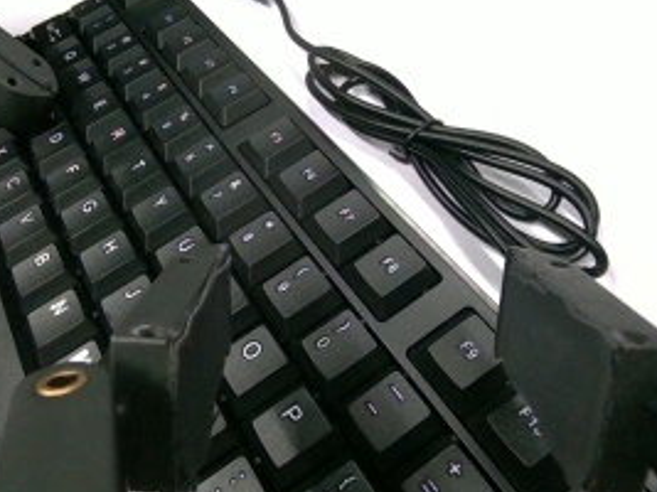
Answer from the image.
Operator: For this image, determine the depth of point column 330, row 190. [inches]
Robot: 5.9 inches
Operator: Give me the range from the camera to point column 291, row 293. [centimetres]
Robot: 13.4 centimetres
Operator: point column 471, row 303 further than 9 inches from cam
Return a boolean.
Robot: false
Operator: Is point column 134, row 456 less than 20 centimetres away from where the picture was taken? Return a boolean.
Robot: true
